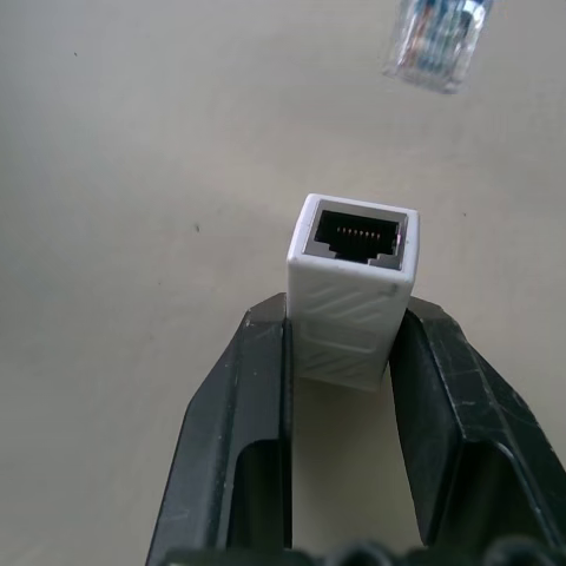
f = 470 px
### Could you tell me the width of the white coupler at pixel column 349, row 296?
roughly 2.0 centimetres

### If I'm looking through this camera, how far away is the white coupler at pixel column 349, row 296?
roughly 7.9 centimetres

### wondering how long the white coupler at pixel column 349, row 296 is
roughly 3.7 centimetres

